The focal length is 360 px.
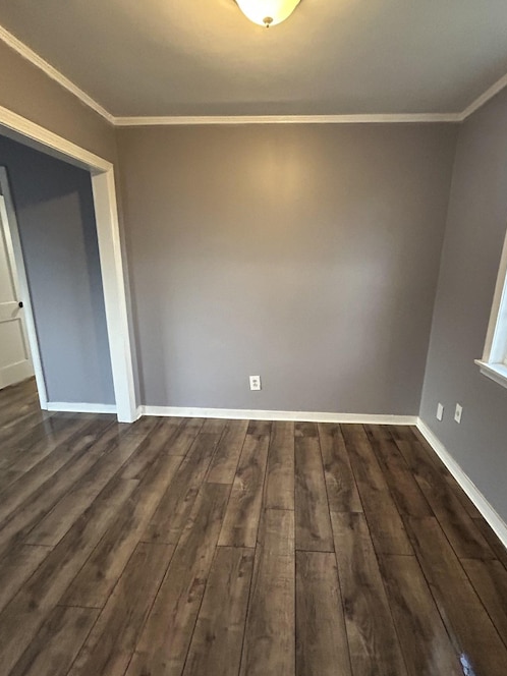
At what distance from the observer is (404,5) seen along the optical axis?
5.09 feet

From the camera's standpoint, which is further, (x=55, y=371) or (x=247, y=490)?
(x=55, y=371)

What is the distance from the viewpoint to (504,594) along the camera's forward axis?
147cm

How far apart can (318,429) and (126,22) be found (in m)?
2.80

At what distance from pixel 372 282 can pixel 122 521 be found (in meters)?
2.42

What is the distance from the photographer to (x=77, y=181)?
119 inches

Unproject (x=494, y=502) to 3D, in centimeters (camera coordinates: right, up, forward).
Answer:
(135, -92, 189)

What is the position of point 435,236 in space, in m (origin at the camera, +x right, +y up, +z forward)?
(1.41, 0.77, 2.78)

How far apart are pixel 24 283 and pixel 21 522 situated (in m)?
2.05

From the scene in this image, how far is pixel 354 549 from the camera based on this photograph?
5.73 ft

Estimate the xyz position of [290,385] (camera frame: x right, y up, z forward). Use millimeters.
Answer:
(336, -435, 3165)

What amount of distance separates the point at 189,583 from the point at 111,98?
9.53 feet

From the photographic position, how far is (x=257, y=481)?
2.32 m

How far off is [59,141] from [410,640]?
120 inches

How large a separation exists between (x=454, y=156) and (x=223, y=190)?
5.67ft

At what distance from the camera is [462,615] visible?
1.38 m

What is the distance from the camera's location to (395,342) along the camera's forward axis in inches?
117

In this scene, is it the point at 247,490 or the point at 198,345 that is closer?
the point at 247,490

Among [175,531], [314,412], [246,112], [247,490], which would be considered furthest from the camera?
[314,412]

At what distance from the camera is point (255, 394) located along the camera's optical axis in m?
3.22

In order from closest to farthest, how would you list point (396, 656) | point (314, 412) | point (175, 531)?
point (396, 656)
point (175, 531)
point (314, 412)

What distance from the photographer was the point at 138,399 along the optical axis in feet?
10.9

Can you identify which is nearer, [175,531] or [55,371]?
[175,531]
